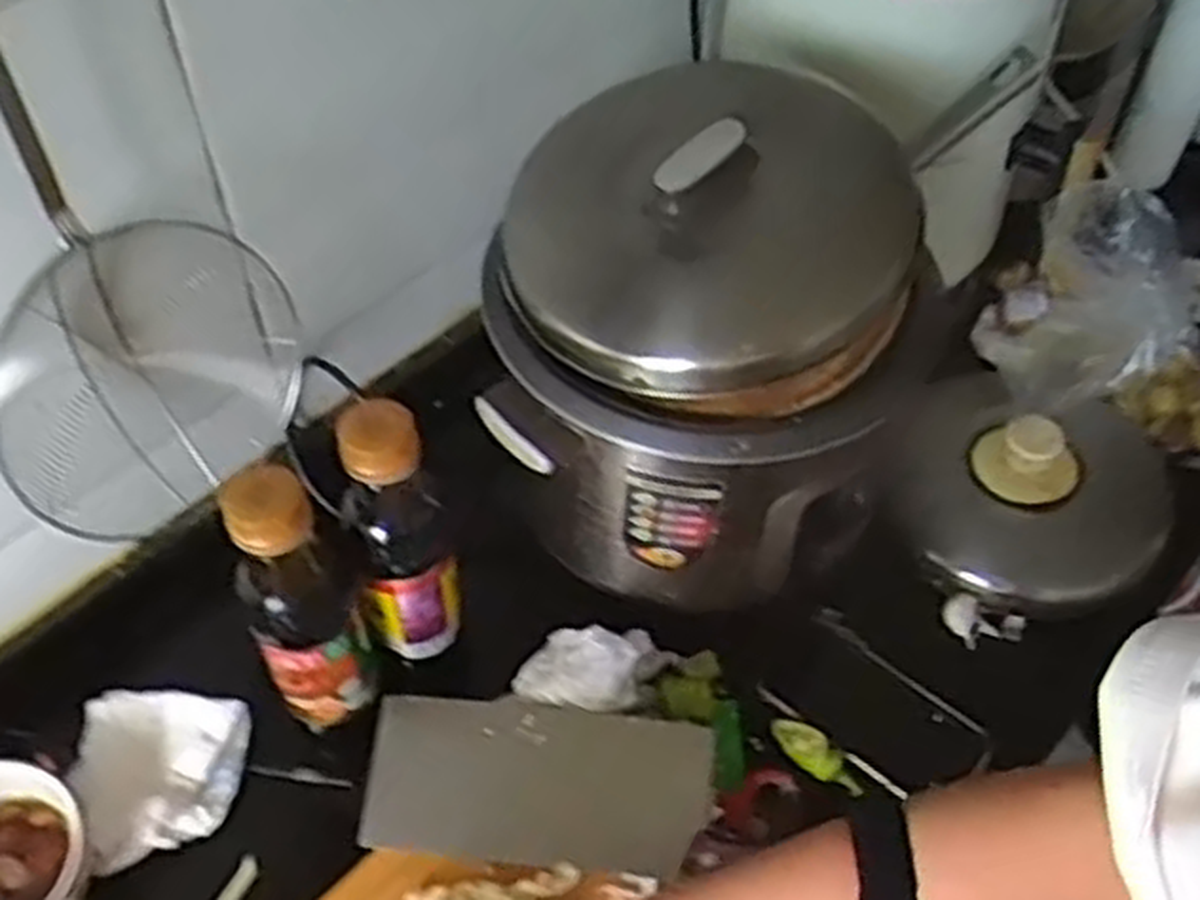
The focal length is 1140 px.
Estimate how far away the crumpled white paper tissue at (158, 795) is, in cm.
73.0
